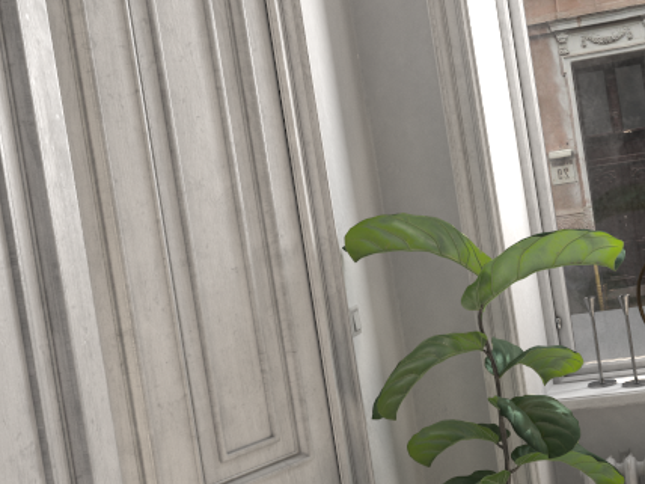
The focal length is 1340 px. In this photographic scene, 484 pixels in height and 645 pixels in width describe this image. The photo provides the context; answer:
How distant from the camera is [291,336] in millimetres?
3382

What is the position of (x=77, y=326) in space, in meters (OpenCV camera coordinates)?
(-0.42, 0.14, 2.36)

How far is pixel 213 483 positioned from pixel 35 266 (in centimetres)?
105

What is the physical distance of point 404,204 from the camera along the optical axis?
13.4 ft

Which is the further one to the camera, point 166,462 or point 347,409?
point 347,409

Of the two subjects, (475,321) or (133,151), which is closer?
(133,151)

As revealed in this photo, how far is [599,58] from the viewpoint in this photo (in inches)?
171

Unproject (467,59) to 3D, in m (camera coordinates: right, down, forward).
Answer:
(0.43, -0.55, 3.97)

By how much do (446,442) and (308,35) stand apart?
3.89 feet

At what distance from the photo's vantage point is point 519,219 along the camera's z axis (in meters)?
4.28

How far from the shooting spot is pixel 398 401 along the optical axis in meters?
3.51

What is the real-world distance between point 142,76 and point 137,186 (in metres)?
0.26

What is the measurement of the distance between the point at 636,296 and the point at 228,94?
5.47ft

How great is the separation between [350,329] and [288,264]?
0.27 metres

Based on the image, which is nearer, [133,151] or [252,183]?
[133,151]

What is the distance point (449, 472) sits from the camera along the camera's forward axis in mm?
4128

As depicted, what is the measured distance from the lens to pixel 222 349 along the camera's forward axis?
10.6 feet

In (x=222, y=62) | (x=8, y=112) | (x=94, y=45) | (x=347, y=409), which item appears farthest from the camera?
(x=347, y=409)

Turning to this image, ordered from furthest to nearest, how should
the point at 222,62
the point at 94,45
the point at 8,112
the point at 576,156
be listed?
the point at 576,156, the point at 222,62, the point at 94,45, the point at 8,112

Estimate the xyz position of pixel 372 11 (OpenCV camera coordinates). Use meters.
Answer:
(0.15, -0.70, 4.06)

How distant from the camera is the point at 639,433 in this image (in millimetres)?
4201

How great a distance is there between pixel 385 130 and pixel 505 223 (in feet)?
1.53

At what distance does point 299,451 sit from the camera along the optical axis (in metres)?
3.40
